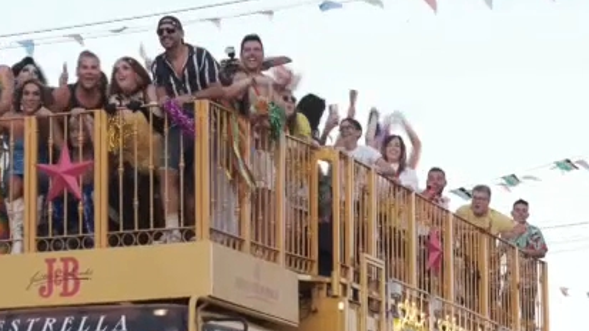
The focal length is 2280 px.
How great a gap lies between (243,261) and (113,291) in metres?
0.83

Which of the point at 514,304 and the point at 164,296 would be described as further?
the point at 514,304

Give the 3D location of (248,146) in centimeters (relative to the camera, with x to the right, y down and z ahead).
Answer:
(-29, -12, 1471)

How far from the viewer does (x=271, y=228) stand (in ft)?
48.4

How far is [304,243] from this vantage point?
596 inches

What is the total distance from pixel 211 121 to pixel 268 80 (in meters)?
0.91

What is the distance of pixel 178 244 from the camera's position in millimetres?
13769

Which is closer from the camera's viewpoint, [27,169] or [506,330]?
[27,169]

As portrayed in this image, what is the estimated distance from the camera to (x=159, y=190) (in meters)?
14.4

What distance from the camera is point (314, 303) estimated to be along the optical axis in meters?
14.8

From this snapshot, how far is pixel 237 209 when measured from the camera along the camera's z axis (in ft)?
47.6

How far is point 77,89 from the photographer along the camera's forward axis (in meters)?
14.8

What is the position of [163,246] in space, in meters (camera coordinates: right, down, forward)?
(-0.79, 0.49, 13.79)

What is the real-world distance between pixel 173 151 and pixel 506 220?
5680 mm

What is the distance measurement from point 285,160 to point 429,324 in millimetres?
2058

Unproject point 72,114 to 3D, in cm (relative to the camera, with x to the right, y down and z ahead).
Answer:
(-144, -33, 1471)

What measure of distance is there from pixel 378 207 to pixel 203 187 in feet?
6.85

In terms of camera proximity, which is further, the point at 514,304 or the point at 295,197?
the point at 514,304

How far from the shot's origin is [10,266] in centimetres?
1417

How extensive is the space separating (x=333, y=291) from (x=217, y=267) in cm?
141

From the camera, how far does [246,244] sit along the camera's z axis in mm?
14369
